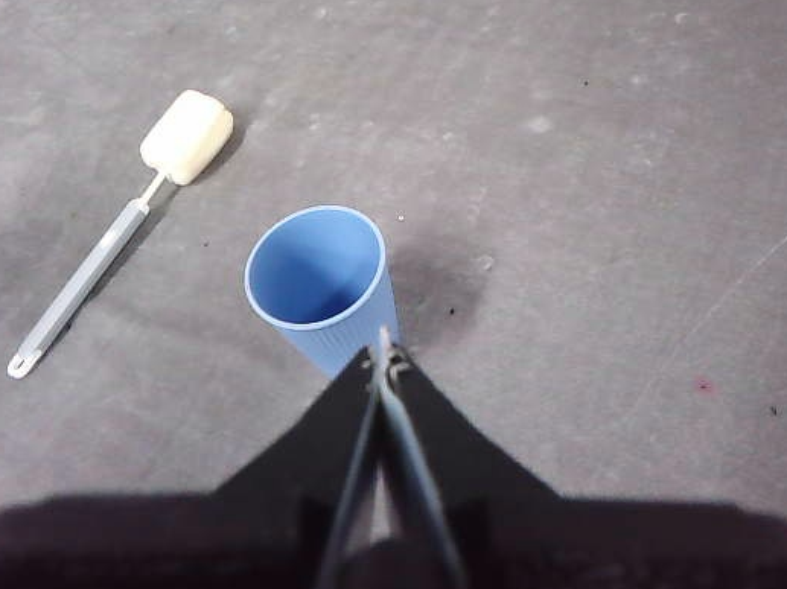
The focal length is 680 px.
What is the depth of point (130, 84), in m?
0.71
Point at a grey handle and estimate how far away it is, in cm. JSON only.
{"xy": [134, 212], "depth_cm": 58.4}
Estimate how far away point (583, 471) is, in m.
0.39
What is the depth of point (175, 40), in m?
0.74
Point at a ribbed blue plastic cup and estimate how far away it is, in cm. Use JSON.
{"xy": [317, 279], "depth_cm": 44.2}
